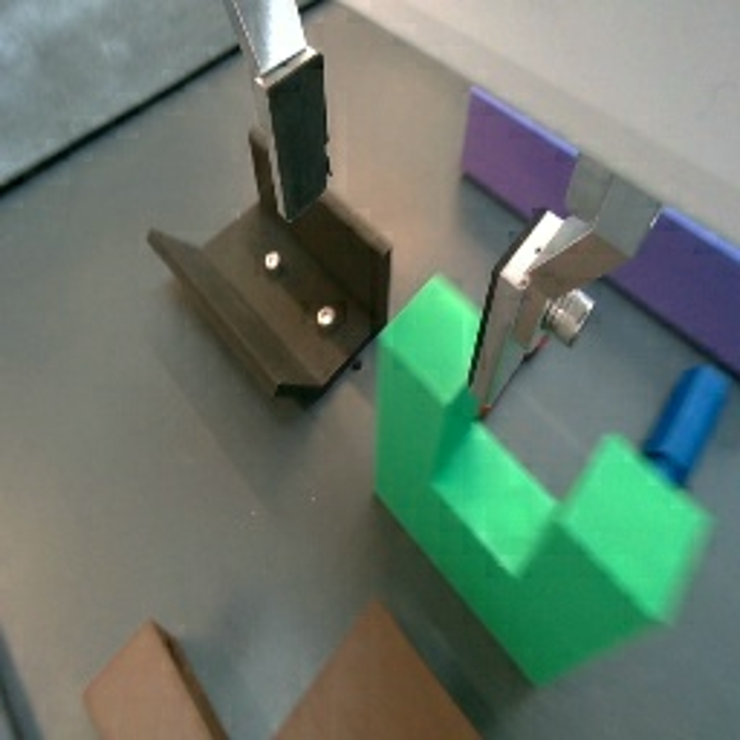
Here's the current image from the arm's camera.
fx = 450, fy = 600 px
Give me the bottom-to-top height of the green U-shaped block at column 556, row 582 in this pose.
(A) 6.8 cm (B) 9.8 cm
B
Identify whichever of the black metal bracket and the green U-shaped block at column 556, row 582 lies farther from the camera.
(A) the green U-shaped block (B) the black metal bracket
B
